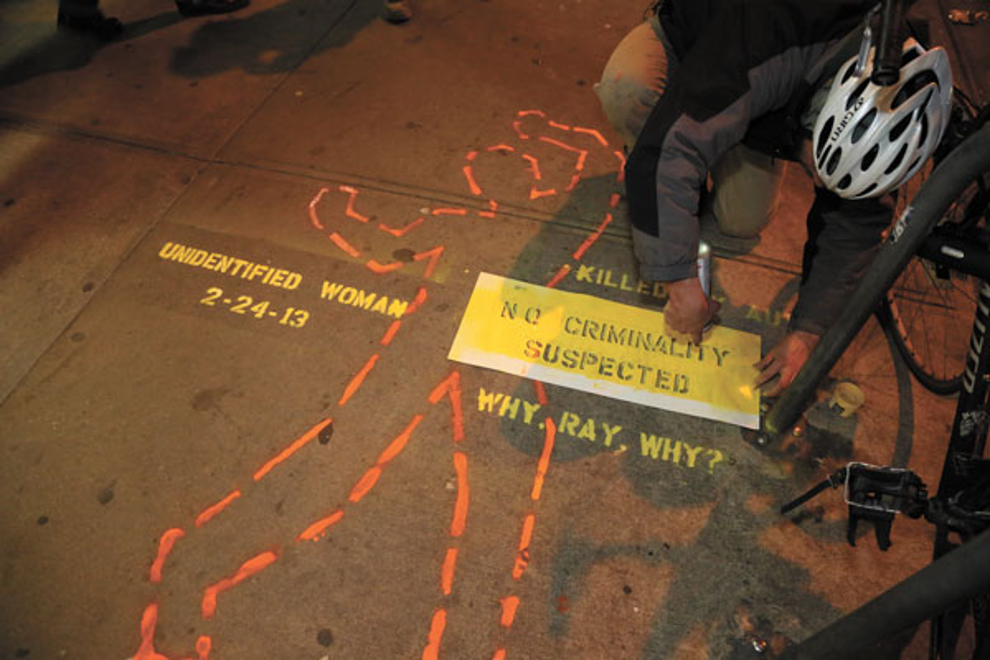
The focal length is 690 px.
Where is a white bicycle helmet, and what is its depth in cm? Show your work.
Position in the image: (881, 124)
Opposite edges: (825, 185), (944, 51)
Size in the image = sqrt((944 - 825)**2 + (185 - 51)**2) = 179 px
Physical size ~ 28.1 cm
Depth = focal length * physical size / size in the image = 690 * 28.1 / 179 = 108.3 cm
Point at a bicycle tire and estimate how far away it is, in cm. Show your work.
Position in the image: (934, 291)
Opposite edges: (924, 386), (957, 93)
Size in the image = sqrt((957 - 924)**2 + (386 - 93)**2) = 295 px
Physical size ~ 65.7 cm
Depth = focal length * physical size / size in the image = 690 * 65.7 / 295 = 153.7 cm
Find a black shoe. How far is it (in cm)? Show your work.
Position in the image: (91, 23)
Opposite edges: (58, 18), (122, 30)
Size in the image = sqrt((122 - 58)**2 + (30 - 18)**2) = 65 px
Physical size ~ 20.6 cm
Depth = focal length * physical size / size in the image = 690 * 20.6 / 65 = 218.7 cm
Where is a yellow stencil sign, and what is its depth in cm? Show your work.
Position in the image: (608, 352)
Opposite edges: (466, 315), (756, 391)
Size in the image = sqrt((756 - 466)**2 + (391 - 315)**2) = 300 px
Physical size ~ 64.8 cm
Depth = focal length * physical size / size in the image = 690 * 64.8 / 300 = 149.0 cm
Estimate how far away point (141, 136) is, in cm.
192.4
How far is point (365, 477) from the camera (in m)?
1.33
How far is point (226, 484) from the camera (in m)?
1.32
